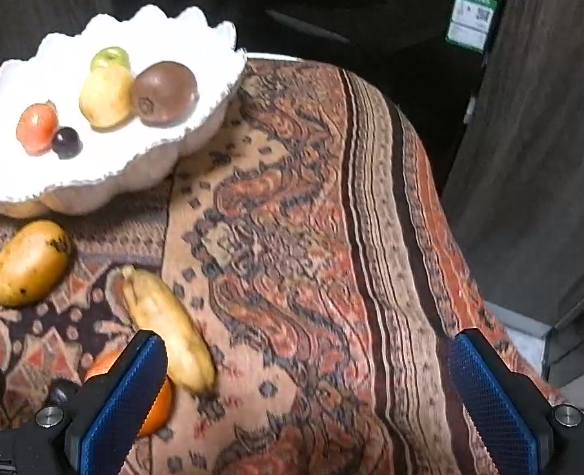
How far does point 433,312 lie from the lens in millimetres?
233

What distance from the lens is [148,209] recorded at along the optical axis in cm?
28.8

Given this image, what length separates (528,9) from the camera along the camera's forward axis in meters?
0.307

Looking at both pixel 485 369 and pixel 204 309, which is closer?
pixel 485 369

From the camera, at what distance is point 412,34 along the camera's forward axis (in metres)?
0.397

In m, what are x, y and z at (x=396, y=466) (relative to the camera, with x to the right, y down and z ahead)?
(0.050, 0.114, 0.170)

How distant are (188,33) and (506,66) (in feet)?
1.140

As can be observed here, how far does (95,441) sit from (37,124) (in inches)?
13.14

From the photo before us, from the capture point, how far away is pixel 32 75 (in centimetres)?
34.2

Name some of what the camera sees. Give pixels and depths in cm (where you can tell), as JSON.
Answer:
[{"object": "orange", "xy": [157, 413]}, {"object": "banana", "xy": [168, 328]}, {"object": "cloth-covered table", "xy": [333, 231], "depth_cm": 27.5}]

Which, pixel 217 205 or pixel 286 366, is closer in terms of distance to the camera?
pixel 286 366

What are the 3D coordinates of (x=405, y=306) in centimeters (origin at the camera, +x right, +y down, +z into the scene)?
(7.0, 4.3, 23.7)

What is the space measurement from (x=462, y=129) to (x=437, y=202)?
21.3 centimetres

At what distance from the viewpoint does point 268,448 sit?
18.6 cm

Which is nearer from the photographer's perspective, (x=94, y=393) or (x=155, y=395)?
(x=94, y=393)

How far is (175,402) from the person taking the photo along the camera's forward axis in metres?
0.200

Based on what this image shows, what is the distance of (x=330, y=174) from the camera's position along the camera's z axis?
30.8 centimetres

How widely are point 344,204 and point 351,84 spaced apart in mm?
171
